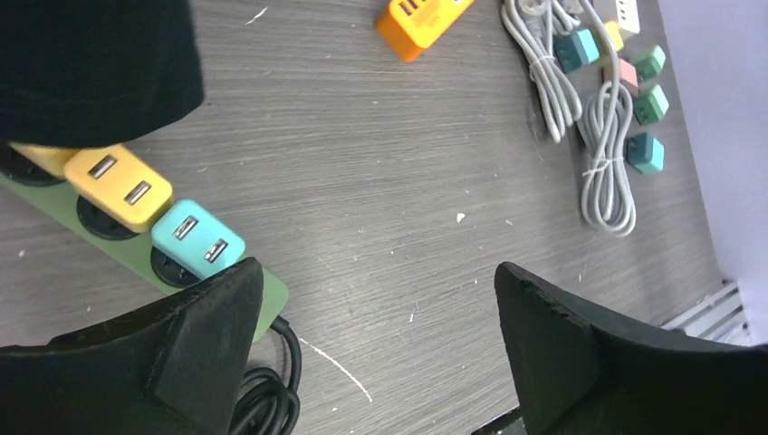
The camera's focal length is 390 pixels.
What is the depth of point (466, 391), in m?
0.349
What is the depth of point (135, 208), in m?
0.177
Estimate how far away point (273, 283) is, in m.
0.249
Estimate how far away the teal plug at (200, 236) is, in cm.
17.8
